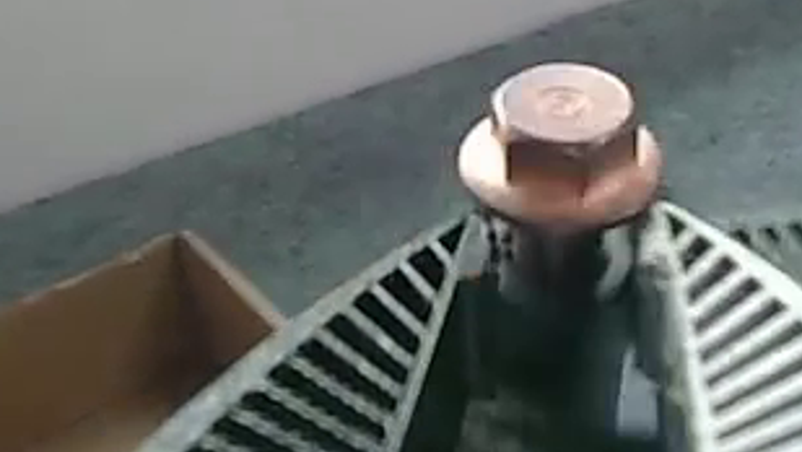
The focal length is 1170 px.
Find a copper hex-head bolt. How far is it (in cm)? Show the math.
Location: (559, 159)
Edge pixels: (476, 195), (634, 116)
Apparent span = √((634 - 476)² + (195 - 116)²) = 177 px
Real span ≈ 1.9 cm
Distance from the camera = focal length × real span / apparent span = 1170 × 1.9 / 177 = 12.6 cm
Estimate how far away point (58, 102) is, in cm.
47.2
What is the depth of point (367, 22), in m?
0.54
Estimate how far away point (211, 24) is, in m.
0.49
